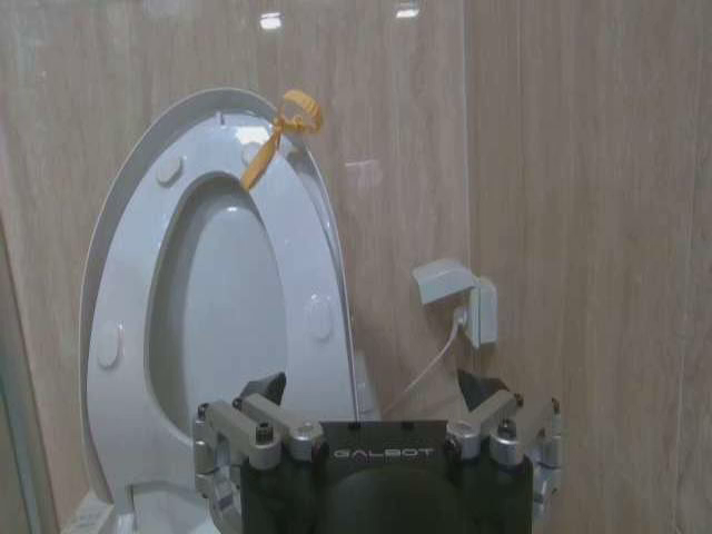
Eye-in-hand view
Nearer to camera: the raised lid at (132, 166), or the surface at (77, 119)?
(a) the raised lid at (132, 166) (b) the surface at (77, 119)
a

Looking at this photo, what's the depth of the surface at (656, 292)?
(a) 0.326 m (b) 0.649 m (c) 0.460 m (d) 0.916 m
a

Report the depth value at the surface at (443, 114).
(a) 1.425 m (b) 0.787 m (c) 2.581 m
b

